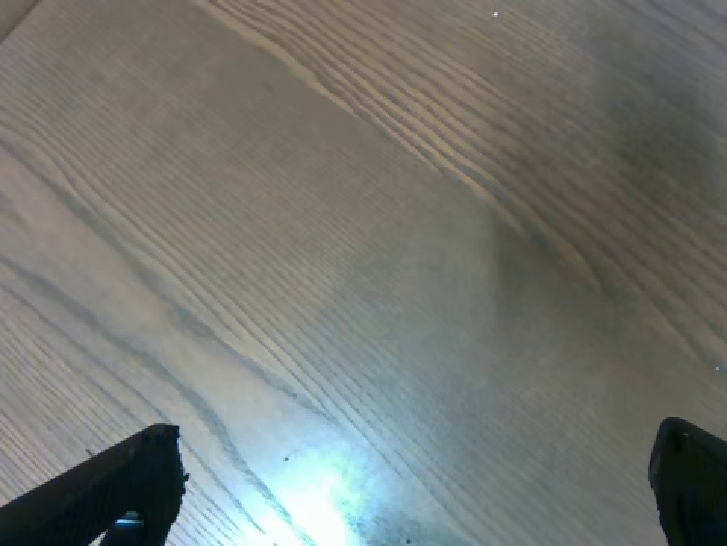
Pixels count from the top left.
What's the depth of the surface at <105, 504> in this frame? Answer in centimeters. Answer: Approximately 7.6 centimeters.
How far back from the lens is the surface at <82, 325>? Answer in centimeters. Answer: The camera is 38.6 centimeters from the surface at <82, 325>.
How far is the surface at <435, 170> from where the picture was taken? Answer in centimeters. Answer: The surface at <435, 170> sits about 35.8 centimeters away.
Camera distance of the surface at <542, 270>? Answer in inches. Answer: 13.0 inches from the camera.
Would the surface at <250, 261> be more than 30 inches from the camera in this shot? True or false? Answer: False.
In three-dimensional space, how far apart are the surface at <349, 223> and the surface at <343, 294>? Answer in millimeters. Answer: 53 millimeters
